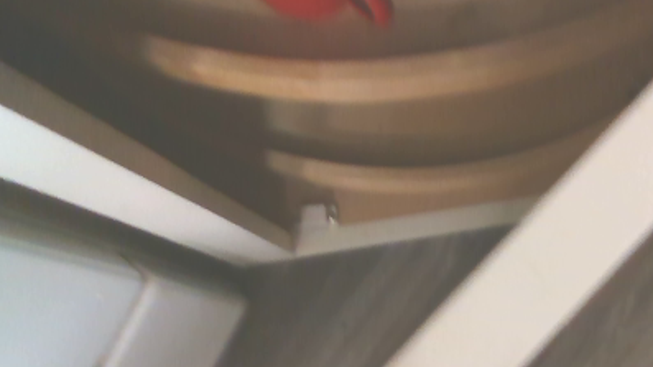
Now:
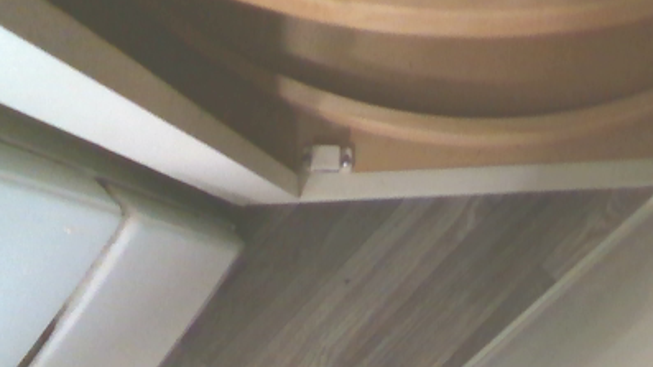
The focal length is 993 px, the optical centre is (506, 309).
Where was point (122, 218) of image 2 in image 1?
[143, 282]
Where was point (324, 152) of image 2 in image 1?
[312, 210]
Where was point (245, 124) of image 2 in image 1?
[239, 193]
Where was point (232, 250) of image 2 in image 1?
[239, 307]
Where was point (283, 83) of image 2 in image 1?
[270, 156]
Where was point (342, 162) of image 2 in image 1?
[328, 217]
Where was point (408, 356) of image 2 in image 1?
out of view
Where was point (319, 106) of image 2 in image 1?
[303, 171]
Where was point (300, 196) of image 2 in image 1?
[294, 252]
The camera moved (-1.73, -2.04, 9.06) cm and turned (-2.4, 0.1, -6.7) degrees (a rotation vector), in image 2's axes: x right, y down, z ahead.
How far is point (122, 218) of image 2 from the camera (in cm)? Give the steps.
Match in image 1: (143, 282)
Lens distortion: small
Corrected for the turn = (143, 282) rotated by (2.4, -0.1, 6.7) degrees = (148, 198)
Disparity in x = 148 - 122 = 26 px
Pixels from centre = 148 - 506 = -358 px
Depth = (focal length * move right - pixels from centre * move ahead) / disparity = (993 * (-1.73) - (-358) * 9.06) / 26 = (-1717.89 - (-3243.48)) / 26 = 1525.59 / 26 = 58.7 cm
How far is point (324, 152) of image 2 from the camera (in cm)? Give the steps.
Match in image 1: (312, 210)
Lens distortion: small
Corrected for the turn = (312, 210) rotated by (2.4, -0.1, 6.7) degrees = (325, 146)
Disparity in y = 146 - 152 = -6 px, too small to triangulate
Estimated depth ≈ 80.9 cm
